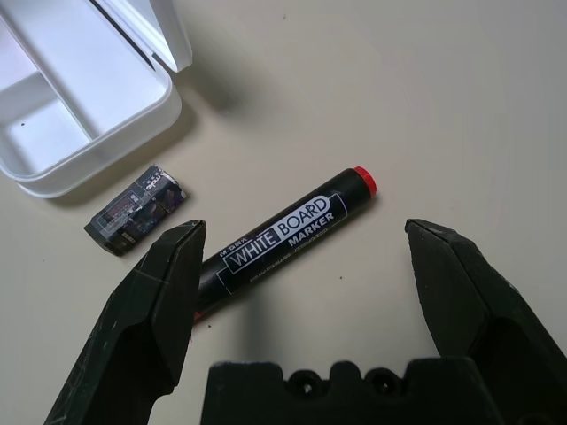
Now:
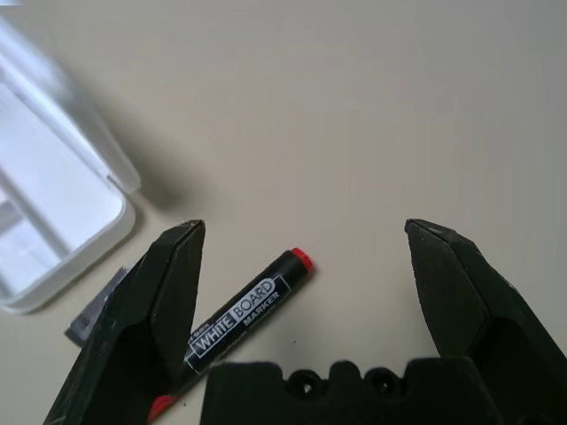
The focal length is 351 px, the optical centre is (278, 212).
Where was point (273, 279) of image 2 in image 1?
[329, 197]
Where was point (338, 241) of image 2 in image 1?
[409, 168]
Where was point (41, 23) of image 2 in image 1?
out of view
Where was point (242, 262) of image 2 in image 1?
[290, 178]
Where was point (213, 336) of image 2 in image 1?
[251, 252]
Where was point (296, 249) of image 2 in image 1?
[359, 167]
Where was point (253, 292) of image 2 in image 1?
[304, 209]
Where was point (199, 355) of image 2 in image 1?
[233, 271]
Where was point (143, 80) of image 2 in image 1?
out of view
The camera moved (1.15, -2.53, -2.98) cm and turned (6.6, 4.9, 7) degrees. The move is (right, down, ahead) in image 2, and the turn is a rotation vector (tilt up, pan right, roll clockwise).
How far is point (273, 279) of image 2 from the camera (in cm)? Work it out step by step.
In image 1: (329, 197)
Lens distortion: small
With the camera's turn undone = (329, 197) rotated by (-6.6, -4.9, -7) degrees = (299, 233)
Disparity in y = 233 - 279 = -46 px
Pixels from centre = 233 - 212 = 21 px
Depth = (focal length · move down - pixels from centre · move ahead) / disparity = (351 · (-2.53) - 21 · (-2.98)) / (-46) = (-888.03 - (-62.58)) / (-46) = -825.45 / (-46) = 17.9 cm
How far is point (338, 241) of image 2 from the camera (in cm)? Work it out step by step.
In image 1: (409, 168)
Lens distortion: small
With the camera's turn undone = (409, 168) rotated by (-6.6, -4.9, -7) degrees = (371, 196)
Disparity in y = 196 - 241 = -45 px
Pixels from centre = 196 - 212 = -16 px
Depth = (focal length · move down - pixels from centre · move ahead) / disparity = (351 · (-2.53) - (-16) · (-2.98)) / (-45) = (-888.03 - 47.68) / (-45) = -935.71 / (-45) = 20.8 cm
